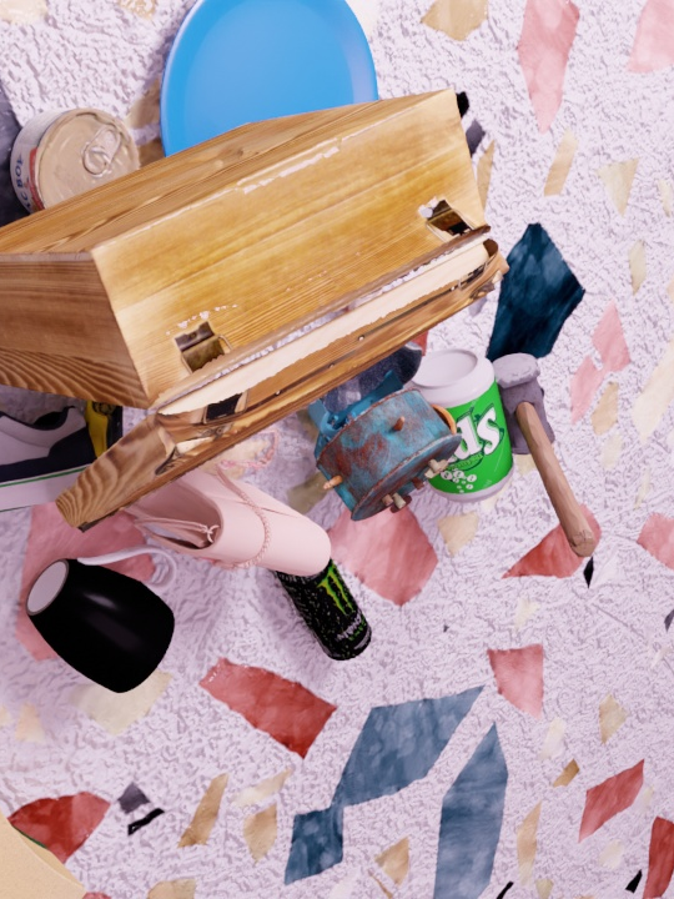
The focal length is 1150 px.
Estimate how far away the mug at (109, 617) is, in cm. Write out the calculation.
Edges: (36, 578), (161, 661)
True span ≈ 12.0 cm
Span in the image = √((161 − 36)² + (661 − 578)²) = 150 px
Depth = focal length × true span / span in the image = 1150 × 12.0 / 150 = 92.0 cm
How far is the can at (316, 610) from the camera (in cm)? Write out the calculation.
Edges: (294, 575), (347, 660)
True span ≈ 9.6 cm
Span in the image = √((347 − 294)² + (660 − 575)²) = 100 px
Depth = focal length × true span / span in the image = 1150 × 9.6 / 100 = 110.4 cm
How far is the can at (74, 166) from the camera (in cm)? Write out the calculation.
Edges: (10, 178), (128, 128)
True span ≈ 9.2 cm
Span in the image = √((128 − 10)² + (178 − 128)²) = 128 px
Depth = focal length × true span / span in the image = 1150 × 9.2 / 128 = 82.7 cm
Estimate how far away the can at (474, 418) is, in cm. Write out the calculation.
Edges: (445, 348), (479, 499)
True span ≈ 15.1 cm
Span in the image = √((479 − 445)² + (499 − 348)²) = 155 px
Depth = focal length × true span / span in the image = 1150 × 15.1 / 155 = 112.0 cm
